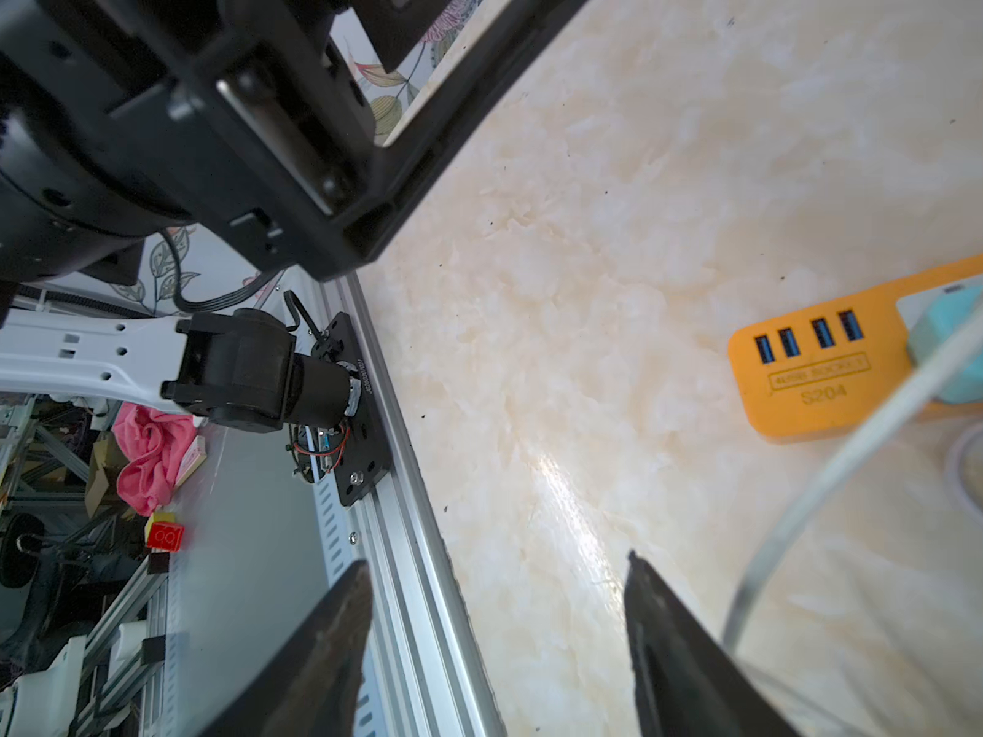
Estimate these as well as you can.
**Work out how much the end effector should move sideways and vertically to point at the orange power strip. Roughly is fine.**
Roughly 13cm to the right and 1cm up.

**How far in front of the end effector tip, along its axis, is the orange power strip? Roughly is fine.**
Around 9cm to go.

